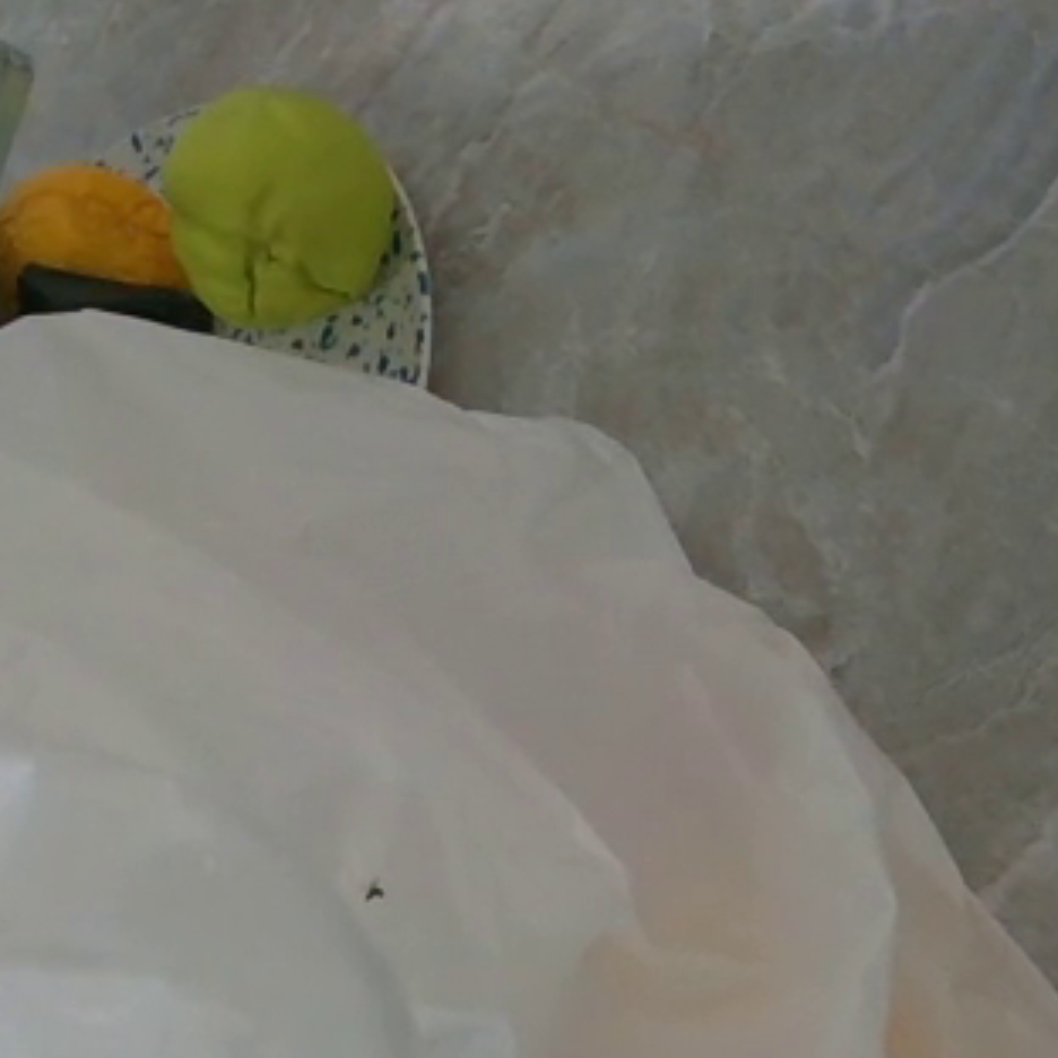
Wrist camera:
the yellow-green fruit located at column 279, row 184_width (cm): 6.1
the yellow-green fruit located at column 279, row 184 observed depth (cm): 35.5
